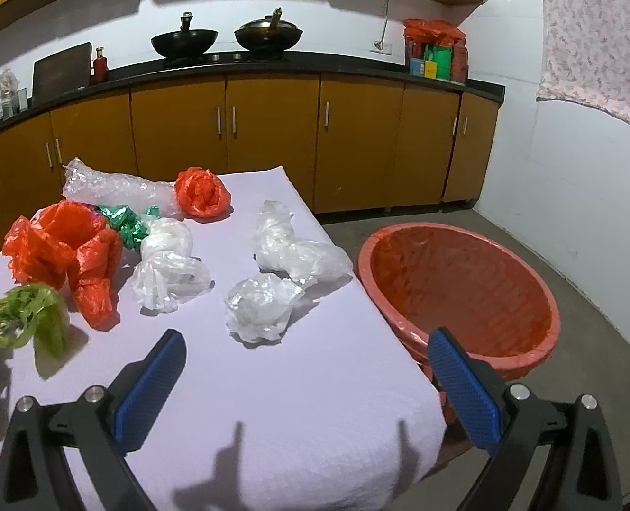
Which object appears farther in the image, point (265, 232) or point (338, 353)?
point (265, 232)

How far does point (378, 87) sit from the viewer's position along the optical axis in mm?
1087

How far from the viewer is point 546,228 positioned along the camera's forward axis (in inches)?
47.12

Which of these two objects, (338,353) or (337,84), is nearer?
(338,353)

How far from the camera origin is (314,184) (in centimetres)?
126.2

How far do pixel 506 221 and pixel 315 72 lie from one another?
1342 mm

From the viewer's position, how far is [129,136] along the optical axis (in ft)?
2.88

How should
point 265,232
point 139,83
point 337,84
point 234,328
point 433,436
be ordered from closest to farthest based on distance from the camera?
point 433,436 < point 234,328 < point 265,232 < point 139,83 < point 337,84

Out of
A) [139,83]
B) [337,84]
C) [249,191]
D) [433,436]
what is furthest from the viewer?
[337,84]

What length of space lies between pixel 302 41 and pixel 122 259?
159.6 cm

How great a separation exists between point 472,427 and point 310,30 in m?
1.81

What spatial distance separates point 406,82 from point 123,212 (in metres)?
1.27

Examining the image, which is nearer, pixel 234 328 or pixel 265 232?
pixel 234 328

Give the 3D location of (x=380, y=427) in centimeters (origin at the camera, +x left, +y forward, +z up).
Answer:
(-4.5, 16.7, -11.6)

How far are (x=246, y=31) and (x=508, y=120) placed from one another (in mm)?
1468

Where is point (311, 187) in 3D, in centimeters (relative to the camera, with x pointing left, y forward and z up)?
(1.4, 126.8, 30.0)

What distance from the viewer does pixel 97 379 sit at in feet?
0.55

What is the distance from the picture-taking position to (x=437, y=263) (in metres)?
0.44

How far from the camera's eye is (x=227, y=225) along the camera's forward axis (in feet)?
1.25

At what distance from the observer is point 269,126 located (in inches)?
41.63

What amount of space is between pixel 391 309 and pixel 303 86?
3.386 ft

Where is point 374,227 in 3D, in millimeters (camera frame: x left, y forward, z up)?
(-293, 1409, 139)

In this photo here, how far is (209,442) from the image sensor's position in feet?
0.49
